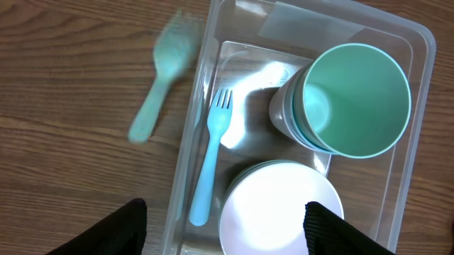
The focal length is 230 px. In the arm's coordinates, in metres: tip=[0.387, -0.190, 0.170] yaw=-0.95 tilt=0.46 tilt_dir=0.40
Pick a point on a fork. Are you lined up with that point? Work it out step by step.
Fork: at (211, 167)
Spot straight below the gripper: (211, 157)
Offset right in the image ≈ 0.001 m
Offset up in the image ≈ -0.011 m
Image right, in the arm's axes = (cos(yaw), sin(yaw)) = (cos(-0.95), sin(-0.95)) = (0.582, -0.813)
Image up, in the arm's axes = (-sin(yaw), cos(yaw)) = (0.813, 0.582)
Move = offset right · image right + offset up · image up = 0.001 · (0.582, -0.813) + (-0.011) · (0.813, 0.582) = (-0.008, -0.007) m
Target = tip + move = (0.387, -0.190) + (-0.008, -0.007) = (0.379, -0.197) m
Length of the move = √((-0.008)² + (-0.007)²) = 0.011 m
Lined up (within 0.02 m)? 0.011 < 0.02, so yes
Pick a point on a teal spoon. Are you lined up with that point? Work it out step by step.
Teal spoon: at (159, 77)
Spot straight below the gripper: (211, 157)
Offset right in the image ≈ -0.059 m
Offset up in the image ≈ 0.089 m
Image right, in the arm's axes = (cos(yaw), sin(yaw)) = (cos(-0.95), sin(-0.95)) = (0.582, -0.813)
Image up, in the arm's axes = (-sin(yaw), cos(yaw)) = (0.813, 0.582)
Move = offset right · image right + offset up · image up = -0.059 · (0.582, -0.813) + 0.089 · (0.813, 0.582) = (0.038, 0.100) m
Target = tip + move = (0.387, -0.190) + (0.038, 0.100) = (0.425, -0.090) m
Length of the move = √(0.038² + 0.100²) = 0.107 m
Lined up (within 0.02 m)? 0.107 ≥ 0.02, so no
